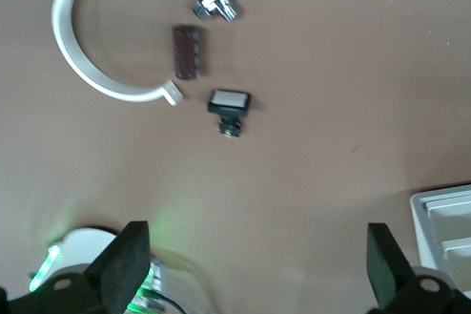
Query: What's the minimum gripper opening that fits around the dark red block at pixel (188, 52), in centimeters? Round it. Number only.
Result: 3
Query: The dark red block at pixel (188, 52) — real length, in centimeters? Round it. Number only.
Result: 6
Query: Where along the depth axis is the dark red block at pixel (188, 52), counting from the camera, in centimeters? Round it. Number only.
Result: 43
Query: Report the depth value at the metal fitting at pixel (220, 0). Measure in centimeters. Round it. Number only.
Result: 40
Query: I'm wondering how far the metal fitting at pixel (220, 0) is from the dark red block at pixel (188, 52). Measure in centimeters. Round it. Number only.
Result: 7
